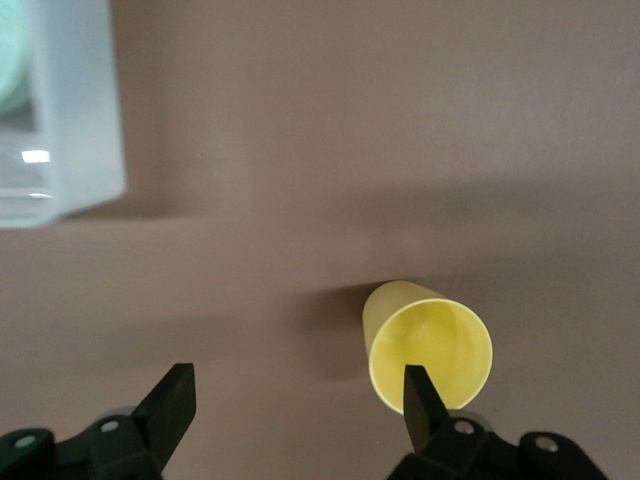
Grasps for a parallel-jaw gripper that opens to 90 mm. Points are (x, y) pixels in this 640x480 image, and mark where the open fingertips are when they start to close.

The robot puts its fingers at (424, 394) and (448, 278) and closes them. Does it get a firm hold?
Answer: Yes

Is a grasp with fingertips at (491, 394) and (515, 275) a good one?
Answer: No

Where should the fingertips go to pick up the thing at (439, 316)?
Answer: [[363, 379], [472, 302]]

